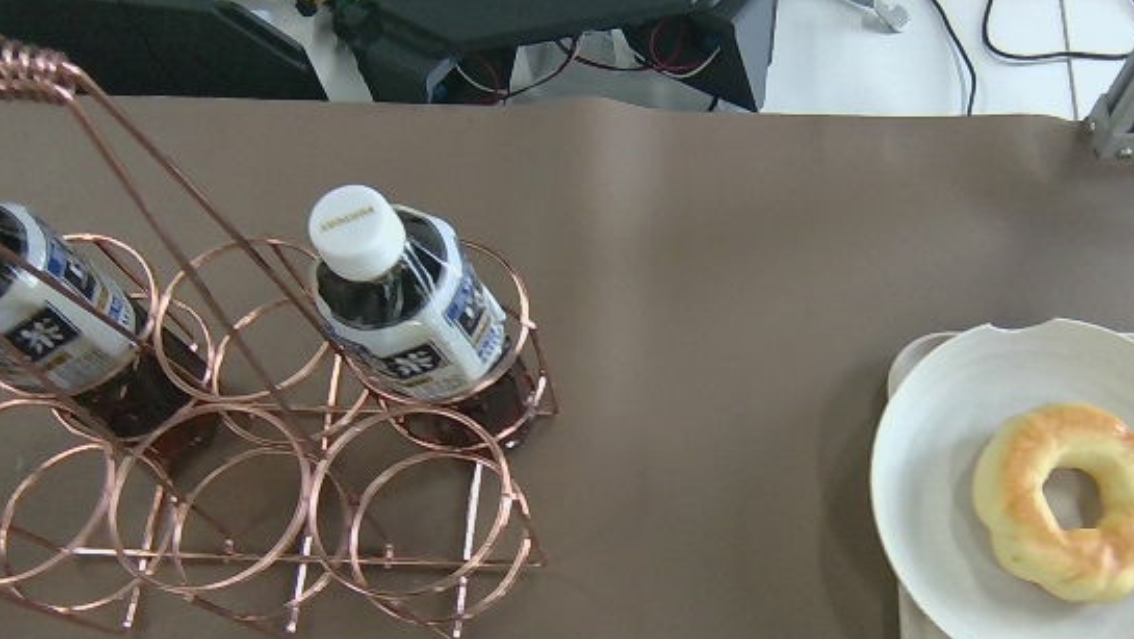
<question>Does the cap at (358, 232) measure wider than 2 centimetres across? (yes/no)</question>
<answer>Yes.</answer>
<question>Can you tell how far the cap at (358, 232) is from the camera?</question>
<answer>Approx. 34.0 centimetres.</answer>
